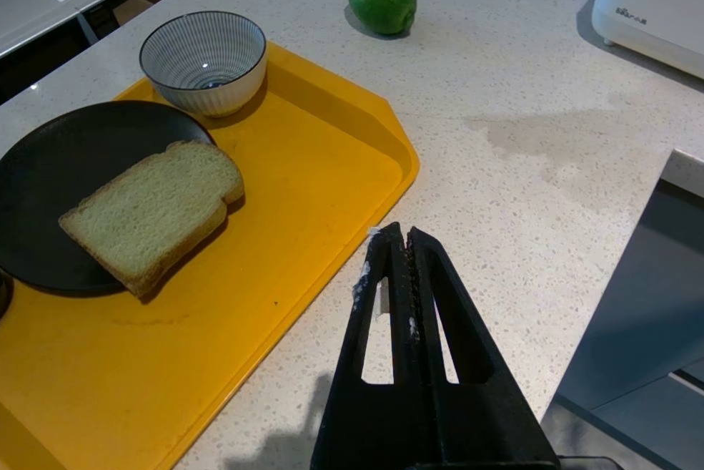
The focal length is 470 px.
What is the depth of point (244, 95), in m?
0.439
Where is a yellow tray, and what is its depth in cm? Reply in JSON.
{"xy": [57, 411], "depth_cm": 33.0}
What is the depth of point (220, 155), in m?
0.402
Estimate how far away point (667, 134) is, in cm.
47.1
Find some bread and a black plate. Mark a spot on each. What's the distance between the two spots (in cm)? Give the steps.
Bread: at (156, 209), depth ≈ 37.2 cm
Black plate: at (83, 149), depth ≈ 43.4 cm
Difference in the image plane ≈ 11.4 cm
Depth difference = 43.4 - 37.2 = 6.2 cm
Total distance = sqrt(difference in the image plane^2 + depth difference^2) = sqrt(11.4^2 + 6.2^2) = 13.0 cm
